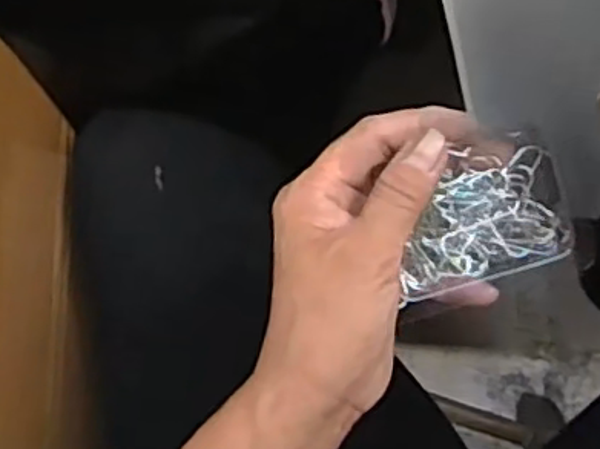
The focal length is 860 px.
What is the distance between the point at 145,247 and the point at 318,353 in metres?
0.248

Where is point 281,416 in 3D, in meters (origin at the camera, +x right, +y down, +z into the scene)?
(-0.007, 0.073, 0.325)

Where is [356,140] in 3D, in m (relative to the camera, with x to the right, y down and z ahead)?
(0.023, -0.034, 0.345)

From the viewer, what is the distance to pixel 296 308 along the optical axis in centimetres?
32.4

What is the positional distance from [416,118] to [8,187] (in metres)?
0.251

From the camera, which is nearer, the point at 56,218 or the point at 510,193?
the point at 510,193

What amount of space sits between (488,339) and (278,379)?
81.2 cm

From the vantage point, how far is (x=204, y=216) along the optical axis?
0.550 metres

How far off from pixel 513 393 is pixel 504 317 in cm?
9.6

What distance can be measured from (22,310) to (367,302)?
0.269 metres

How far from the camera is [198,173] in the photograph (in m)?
0.550

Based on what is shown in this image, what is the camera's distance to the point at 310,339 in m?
0.320

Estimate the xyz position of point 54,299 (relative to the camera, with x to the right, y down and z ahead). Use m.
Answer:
(-0.155, 0.048, 0.547)

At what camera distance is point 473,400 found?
3.540ft

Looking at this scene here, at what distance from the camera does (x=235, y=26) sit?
2.215ft

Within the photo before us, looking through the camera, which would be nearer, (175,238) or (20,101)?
(20,101)

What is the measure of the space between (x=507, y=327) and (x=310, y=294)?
82.2 centimetres

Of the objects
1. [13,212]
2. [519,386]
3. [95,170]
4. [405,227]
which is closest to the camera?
[405,227]

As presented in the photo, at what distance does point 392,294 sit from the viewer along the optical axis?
0.327 meters

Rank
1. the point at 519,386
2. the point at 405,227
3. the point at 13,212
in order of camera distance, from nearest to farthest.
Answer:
the point at 405,227 → the point at 13,212 → the point at 519,386

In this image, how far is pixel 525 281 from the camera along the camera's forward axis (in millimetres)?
1107

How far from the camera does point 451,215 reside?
35.1 cm
